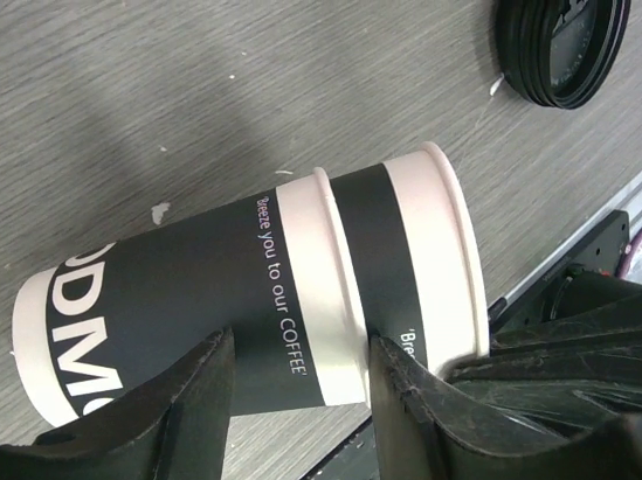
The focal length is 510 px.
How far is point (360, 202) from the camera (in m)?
0.15
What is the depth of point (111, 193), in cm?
20.9
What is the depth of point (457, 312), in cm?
14.4
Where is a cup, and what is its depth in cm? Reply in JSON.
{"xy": [323, 263], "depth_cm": 14.3}
